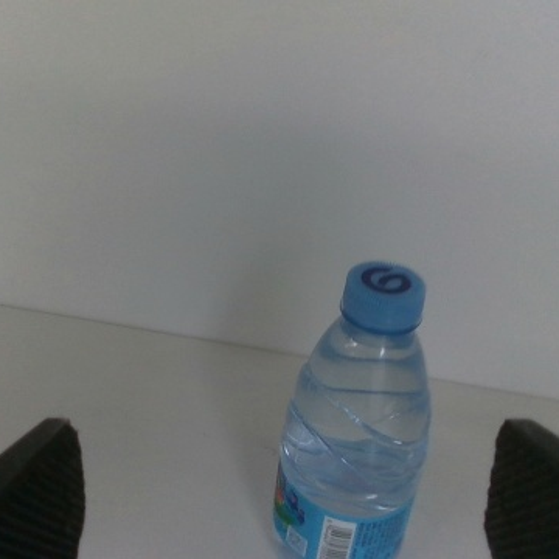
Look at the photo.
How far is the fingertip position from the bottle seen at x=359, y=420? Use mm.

195 mm

